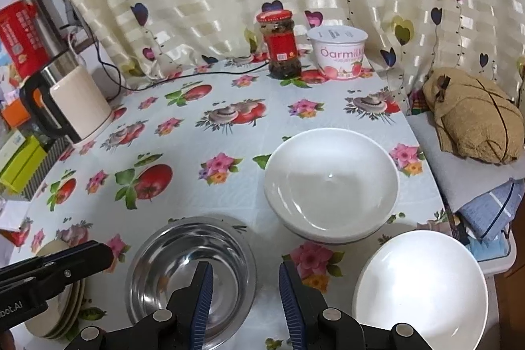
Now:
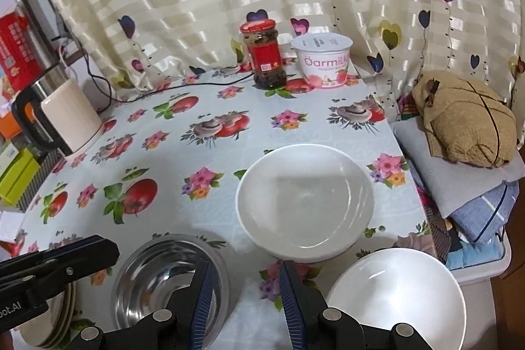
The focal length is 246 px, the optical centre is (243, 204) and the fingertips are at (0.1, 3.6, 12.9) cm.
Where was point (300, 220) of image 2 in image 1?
[324, 203]
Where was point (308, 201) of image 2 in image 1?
[332, 185]
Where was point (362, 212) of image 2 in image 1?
[386, 196]
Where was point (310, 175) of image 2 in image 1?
[335, 159]
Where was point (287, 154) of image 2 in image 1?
[312, 137]
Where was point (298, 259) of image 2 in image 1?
[325, 239]
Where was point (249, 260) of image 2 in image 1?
[271, 244]
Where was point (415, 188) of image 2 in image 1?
[432, 177]
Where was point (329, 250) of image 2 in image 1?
[355, 232]
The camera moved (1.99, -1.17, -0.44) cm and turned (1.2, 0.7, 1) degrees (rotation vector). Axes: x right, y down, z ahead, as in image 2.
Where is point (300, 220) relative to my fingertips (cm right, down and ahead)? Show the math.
Match in image 1: (324, 203)
Lens distortion: too large to triangulate
Estimated depth ≈ 21.8 cm
Right of the camera = (x - centre x) · depth / focal length = (300 - 243) · 21.8 / 246 = 5.1 cm
Down from the camera = (y - centre y) · depth / focal length = (220 - 204) · 21.8 / 246 = 1.4 cm
Offset = (right, down, depth) - fingertips = (5.1, 1.4, 21.8) - (0.1, 3.6, 12.9) = (5.0, -2.2, 8.9) cm
Between the fingers? no
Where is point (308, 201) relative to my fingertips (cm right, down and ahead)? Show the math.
Match in image 1: (332, 185)
Lens distortion: too large to triangulate
Estimated depth ≈ 22.3 cm
Right of the camera = (x - centre x) · depth / focal length = (308 - 243) · 22.3 / 246 = 5.9 cm
Down from the camera = (y - centre y) · depth / focal length = (201 - 204) · 22.3 / 246 = -0.3 cm
Offset = (right, down, depth) - fingertips = (5.9, -0.3, 22.3) - (0.1, 3.6, 12.9) = (5.8, -3.9, 9.4) cm
Between the fingers? no
